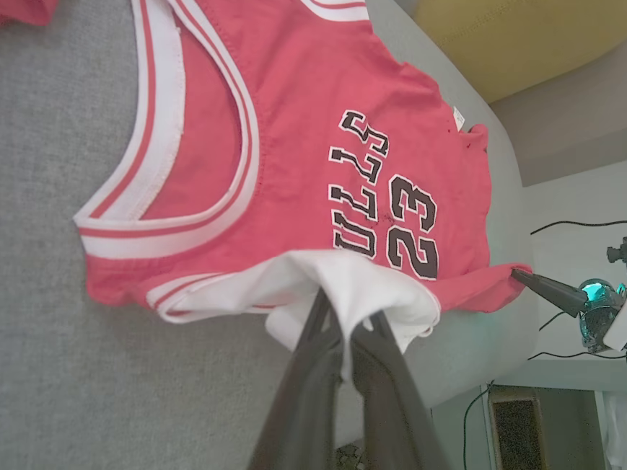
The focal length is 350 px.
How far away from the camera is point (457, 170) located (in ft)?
1.296

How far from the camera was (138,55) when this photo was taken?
0.186 metres

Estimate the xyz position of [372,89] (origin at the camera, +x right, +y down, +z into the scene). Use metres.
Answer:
(0.052, -0.126, 0.309)

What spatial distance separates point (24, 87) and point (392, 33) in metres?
0.348

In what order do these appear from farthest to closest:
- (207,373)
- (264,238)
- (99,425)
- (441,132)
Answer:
(441,132), (264,238), (207,373), (99,425)

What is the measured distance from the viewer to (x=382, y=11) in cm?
38.5

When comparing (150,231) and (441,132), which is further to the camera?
(441,132)

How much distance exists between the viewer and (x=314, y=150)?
25.4 cm

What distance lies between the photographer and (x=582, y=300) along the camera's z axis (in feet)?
1.110

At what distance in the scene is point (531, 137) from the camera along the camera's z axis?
2.666 ft

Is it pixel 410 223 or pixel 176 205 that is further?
pixel 410 223

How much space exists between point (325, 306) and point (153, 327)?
0.119 meters

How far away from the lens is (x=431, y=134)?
37.4 cm

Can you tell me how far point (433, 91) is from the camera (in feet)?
1.193

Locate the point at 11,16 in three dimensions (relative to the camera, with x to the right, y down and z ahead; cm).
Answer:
(-11.6, -8.4, 14.3)

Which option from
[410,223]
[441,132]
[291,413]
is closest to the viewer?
[291,413]

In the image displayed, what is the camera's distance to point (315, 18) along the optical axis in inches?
10.91

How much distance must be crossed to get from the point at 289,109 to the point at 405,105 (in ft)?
0.508

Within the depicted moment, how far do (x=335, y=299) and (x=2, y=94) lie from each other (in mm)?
158

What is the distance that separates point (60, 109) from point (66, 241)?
56 mm

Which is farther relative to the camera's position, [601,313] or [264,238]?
[601,313]

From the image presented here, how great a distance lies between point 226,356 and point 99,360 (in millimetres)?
62

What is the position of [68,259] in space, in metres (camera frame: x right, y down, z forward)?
(-0.102, 0.010, 0.154)
